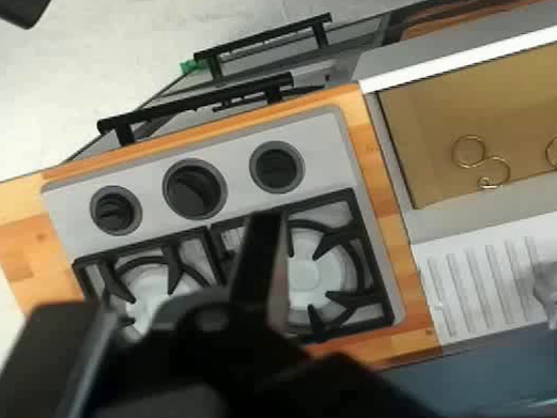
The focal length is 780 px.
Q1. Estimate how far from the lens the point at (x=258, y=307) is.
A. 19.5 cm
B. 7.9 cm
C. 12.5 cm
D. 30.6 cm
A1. C. 12.5 cm

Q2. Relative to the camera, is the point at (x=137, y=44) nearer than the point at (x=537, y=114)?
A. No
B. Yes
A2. A. No

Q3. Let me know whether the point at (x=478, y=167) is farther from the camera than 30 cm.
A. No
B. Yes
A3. B. Yes

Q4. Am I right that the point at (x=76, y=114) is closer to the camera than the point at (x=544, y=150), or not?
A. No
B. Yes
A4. A. No

